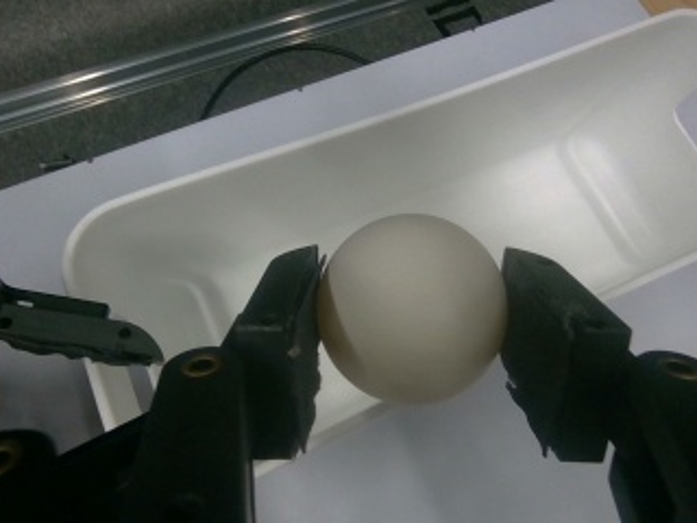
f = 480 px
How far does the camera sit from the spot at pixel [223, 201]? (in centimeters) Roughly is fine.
18
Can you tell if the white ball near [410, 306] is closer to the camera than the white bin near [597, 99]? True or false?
True
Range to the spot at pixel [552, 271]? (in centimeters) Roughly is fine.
9
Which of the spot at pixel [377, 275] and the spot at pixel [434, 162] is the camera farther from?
spot at pixel [434, 162]
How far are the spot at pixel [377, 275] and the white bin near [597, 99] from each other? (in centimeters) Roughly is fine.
22
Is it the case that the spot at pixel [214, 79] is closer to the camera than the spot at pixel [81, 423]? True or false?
False
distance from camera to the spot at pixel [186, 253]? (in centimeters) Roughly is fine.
21
